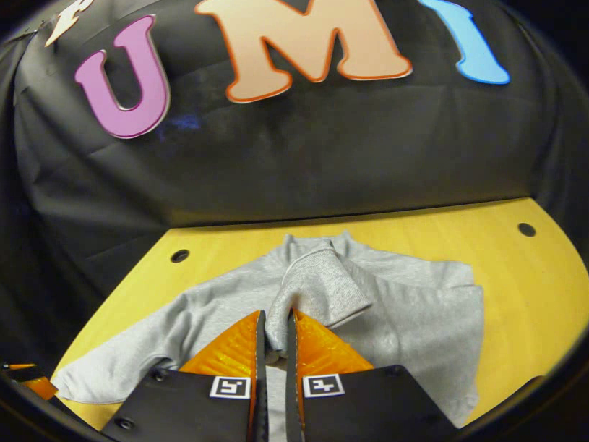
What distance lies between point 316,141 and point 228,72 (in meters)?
0.24

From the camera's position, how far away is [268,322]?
0.389 feet

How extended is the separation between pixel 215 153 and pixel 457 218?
0.56 metres

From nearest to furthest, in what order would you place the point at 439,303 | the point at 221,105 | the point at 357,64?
the point at 439,303
the point at 357,64
the point at 221,105

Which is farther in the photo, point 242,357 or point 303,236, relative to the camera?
point 303,236

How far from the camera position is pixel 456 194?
0.46 meters

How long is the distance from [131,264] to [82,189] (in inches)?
12.67

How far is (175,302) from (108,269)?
19.60 inches

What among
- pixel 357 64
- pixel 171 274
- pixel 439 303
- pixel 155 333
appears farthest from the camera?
pixel 171 274

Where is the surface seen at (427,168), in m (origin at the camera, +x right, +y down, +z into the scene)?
(0.293, -0.125, 0.438)

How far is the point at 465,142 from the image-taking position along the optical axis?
0.39 m

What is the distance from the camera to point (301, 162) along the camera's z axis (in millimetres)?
466

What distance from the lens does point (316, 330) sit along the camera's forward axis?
10.8 centimetres

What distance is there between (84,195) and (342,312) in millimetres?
745

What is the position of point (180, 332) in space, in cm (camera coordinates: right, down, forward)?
(-17.8, 20.5, 30.0)

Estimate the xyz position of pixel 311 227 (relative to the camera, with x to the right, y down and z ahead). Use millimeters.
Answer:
(38, 17, 528)

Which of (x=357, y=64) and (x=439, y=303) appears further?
(x=357, y=64)

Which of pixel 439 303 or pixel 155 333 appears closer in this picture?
pixel 439 303

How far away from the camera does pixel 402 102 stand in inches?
14.69

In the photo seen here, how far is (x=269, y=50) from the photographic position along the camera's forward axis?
32.1cm

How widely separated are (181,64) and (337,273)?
0.51m

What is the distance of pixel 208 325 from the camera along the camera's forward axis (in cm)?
32.9

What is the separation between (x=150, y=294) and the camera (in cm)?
41.4
